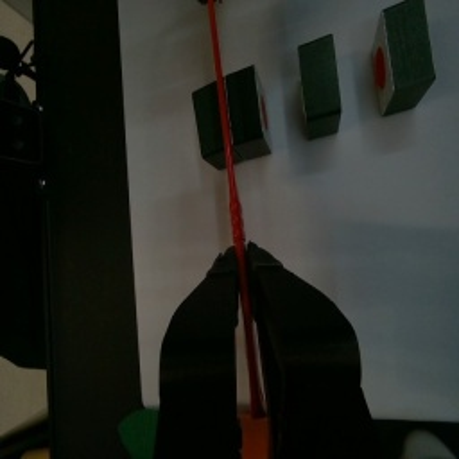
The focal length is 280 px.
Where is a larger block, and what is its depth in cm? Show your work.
Pixel: (404, 70)
Edge pixels: (373, 61), (430, 52)
Span in pixels = √((430 − 373)² + (61 − 52)²) = 58 px
True span ≈ 3.5 cm
Depth = focal length × true span / span in pixels = 280 × 3.5 / 58 = 16.9 cm
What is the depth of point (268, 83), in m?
0.22
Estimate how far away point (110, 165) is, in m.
0.27
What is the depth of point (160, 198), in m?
0.25
